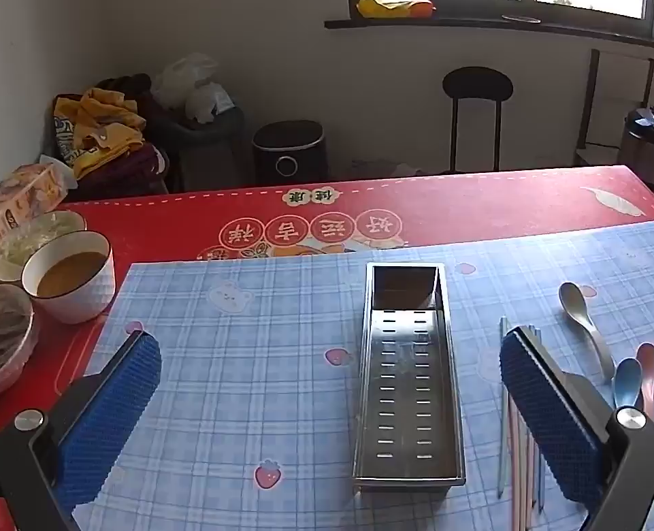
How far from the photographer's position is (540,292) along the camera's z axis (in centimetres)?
51.4

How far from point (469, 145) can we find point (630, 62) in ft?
2.728

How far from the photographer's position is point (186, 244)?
0.647 m

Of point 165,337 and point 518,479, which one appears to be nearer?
point 518,479

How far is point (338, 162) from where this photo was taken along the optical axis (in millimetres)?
1484

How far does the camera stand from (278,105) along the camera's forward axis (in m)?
1.347

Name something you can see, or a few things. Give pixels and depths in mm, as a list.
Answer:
- long perforated steel utensil tray [407, 394]: 423 mm
- stool [478, 84]: 1241 mm
- beige spoon [584, 316]: 458 mm
- rice cooker [653, 146]: 1086 mm
- pink spoon [648, 368]: 375 mm

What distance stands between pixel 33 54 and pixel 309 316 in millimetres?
980

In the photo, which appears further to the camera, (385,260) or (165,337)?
(385,260)

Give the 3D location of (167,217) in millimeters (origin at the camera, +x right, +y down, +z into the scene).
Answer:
(-287, -81, 712)

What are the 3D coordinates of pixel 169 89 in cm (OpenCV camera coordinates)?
(-46.8, -50.5, 109.0)

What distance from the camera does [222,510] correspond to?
333 millimetres

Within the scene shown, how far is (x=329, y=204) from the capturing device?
711 millimetres

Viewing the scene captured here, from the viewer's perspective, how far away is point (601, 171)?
0.743 m

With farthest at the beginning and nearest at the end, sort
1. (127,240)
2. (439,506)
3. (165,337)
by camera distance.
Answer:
1. (127,240)
2. (165,337)
3. (439,506)

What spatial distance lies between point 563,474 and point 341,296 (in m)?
0.471

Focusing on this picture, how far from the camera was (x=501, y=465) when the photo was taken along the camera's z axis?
0.346 m

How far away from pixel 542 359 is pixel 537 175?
2.533 ft
